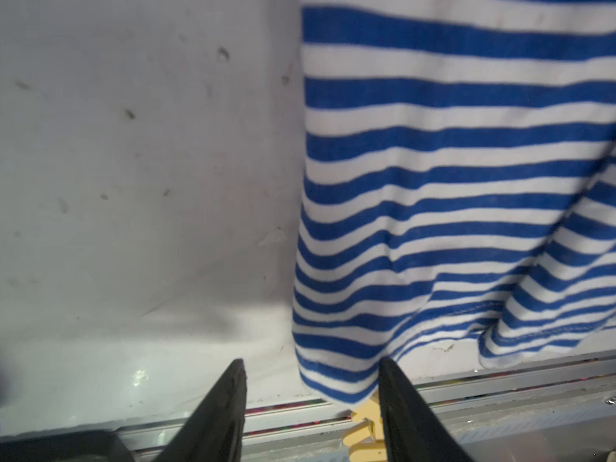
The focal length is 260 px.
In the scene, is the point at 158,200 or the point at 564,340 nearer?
the point at 158,200

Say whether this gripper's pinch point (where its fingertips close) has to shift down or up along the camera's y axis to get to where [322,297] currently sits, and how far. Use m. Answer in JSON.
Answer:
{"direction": "up", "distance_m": 0.031}

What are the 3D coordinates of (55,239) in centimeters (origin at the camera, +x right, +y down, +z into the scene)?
(-6.8, 0.2, 7.2)

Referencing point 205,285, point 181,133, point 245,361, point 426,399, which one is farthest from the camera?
point 426,399

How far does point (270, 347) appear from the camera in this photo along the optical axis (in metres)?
0.113

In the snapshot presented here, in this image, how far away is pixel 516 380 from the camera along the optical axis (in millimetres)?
180

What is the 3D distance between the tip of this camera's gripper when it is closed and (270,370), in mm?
36

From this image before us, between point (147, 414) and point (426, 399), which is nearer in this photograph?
point (147, 414)

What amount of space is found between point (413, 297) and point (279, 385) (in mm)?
85

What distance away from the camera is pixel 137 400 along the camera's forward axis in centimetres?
12.1

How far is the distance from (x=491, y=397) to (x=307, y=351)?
7.32 inches

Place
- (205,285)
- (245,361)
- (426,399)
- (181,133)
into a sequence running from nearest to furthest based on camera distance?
(181,133), (205,285), (245,361), (426,399)

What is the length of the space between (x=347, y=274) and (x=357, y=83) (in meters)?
0.047

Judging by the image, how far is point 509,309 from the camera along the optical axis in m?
0.094

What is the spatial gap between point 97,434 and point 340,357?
137mm

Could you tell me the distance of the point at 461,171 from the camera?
6.8cm

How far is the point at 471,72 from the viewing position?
5.4cm

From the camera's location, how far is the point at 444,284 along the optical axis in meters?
0.090

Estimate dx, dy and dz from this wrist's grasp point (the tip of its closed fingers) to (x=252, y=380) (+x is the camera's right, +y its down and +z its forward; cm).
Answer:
(-2.8, 1.6, 3.0)

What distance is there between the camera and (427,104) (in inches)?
2.20

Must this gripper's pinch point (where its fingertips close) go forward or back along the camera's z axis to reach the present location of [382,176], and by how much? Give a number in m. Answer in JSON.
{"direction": "back", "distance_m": 0.031}

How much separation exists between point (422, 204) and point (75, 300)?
110 millimetres

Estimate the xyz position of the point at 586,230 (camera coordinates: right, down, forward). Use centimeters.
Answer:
(8.0, 0.0, 7.2)

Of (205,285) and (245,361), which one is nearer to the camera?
(205,285)

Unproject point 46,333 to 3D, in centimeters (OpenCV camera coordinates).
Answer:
(-8.8, 3.2, 9.0)

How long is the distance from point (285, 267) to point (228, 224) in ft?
0.078

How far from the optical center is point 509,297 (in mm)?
96
